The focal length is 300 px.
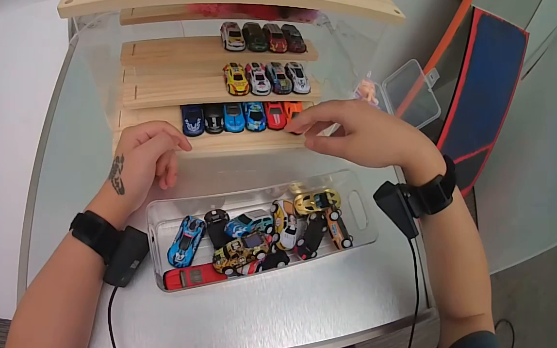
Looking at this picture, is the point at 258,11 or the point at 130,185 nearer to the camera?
the point at 130,185

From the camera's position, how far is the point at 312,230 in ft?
1.235

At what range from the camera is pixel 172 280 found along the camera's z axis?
0.305m

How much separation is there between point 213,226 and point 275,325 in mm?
146

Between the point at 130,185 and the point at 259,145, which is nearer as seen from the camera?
the point at 130,185

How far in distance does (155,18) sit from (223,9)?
0.323 ft

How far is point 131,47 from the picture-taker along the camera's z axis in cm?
36.2

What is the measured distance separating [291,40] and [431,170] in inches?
10.79

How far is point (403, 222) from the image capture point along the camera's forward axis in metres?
0.323

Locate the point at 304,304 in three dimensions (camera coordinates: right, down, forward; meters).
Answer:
(0.040, 0.163, 0.354)

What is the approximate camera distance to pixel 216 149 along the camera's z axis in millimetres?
421

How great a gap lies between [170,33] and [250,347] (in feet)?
1.788

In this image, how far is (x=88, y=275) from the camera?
0.254m

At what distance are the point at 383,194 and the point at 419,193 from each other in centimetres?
4.2

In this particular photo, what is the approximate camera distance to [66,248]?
248 mm

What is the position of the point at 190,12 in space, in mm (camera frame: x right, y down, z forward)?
(-113, -232, 367)

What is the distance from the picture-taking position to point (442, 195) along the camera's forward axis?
0.284 meters

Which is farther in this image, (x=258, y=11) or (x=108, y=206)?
(x=258, y=11)

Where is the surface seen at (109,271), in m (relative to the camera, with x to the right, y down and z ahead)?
(-0.180, 0.108, 0.274)

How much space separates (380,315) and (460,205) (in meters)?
0.189

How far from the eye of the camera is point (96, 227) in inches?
10.73
